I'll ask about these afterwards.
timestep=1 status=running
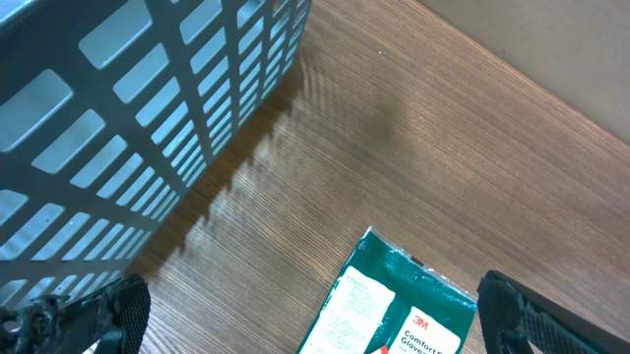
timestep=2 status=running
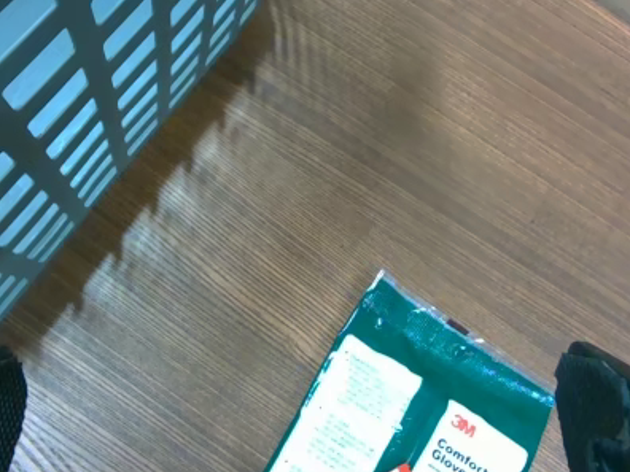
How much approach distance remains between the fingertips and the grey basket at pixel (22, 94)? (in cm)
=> 7.6 cm
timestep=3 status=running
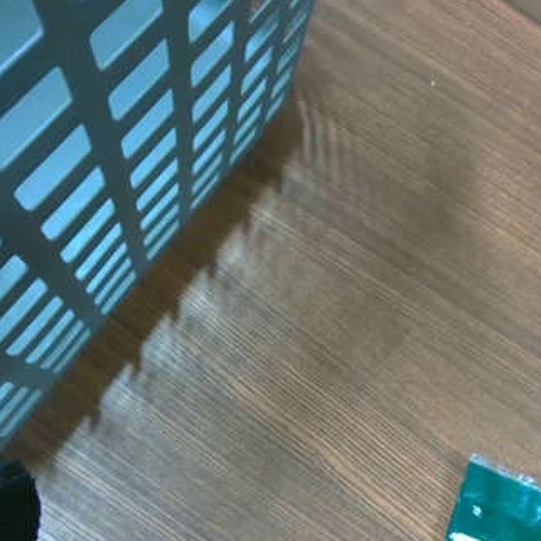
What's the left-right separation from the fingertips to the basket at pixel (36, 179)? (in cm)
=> left 7.8 cm
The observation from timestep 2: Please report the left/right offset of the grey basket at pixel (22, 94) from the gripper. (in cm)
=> left 7.9 cm
